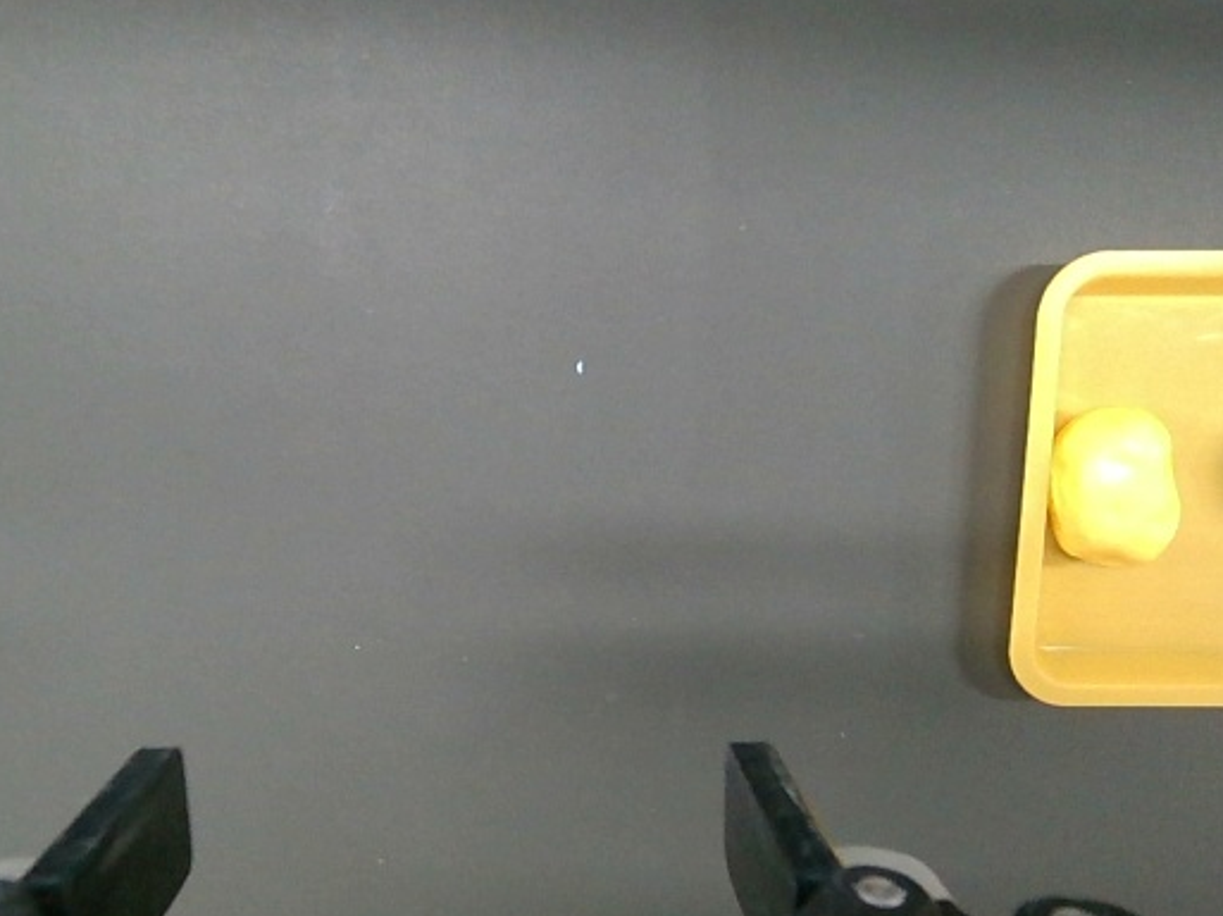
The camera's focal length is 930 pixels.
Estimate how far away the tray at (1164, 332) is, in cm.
54.4
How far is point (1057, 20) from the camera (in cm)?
51.0
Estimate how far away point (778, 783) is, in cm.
13.3
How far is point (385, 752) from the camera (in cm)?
58.4
